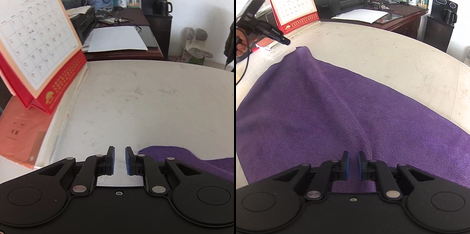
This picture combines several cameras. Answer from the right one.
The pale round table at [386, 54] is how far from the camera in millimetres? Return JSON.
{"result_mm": 303}

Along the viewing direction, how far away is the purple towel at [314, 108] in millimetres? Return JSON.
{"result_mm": 220}

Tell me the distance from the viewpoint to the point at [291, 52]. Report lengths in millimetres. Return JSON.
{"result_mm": 368}

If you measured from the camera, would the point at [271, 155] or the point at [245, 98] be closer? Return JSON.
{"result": "point at [271, 155]"}

